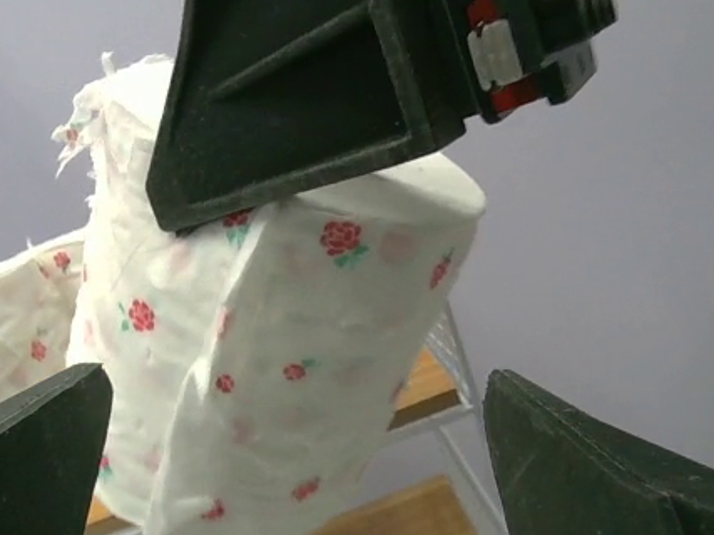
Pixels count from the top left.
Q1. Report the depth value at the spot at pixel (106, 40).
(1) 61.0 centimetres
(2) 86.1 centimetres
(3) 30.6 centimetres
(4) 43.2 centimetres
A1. (1) 61.0 centimetres

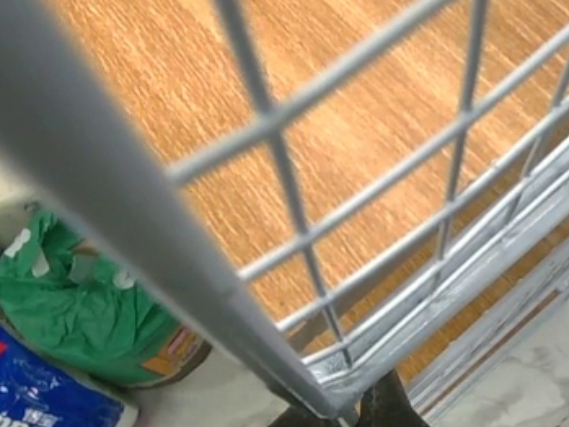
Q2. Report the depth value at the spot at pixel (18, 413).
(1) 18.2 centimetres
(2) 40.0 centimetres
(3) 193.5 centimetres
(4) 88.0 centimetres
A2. (2) 40.0 centimetres

